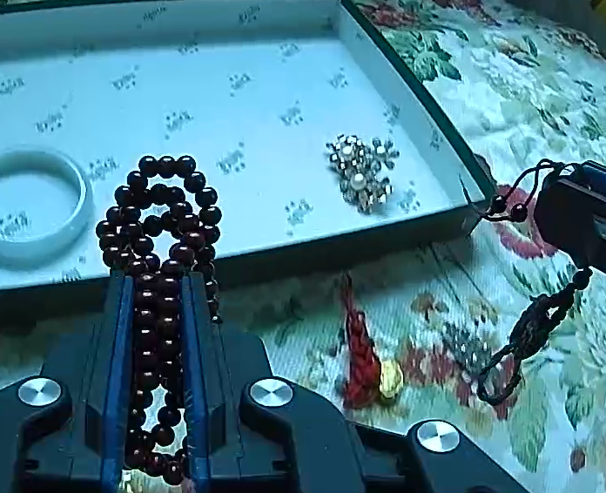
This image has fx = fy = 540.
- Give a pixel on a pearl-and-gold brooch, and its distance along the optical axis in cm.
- (361,172), 31.2 cm
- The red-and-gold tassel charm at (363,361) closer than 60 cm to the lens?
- yes
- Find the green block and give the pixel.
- I don't see the green block anywhere in the frame.
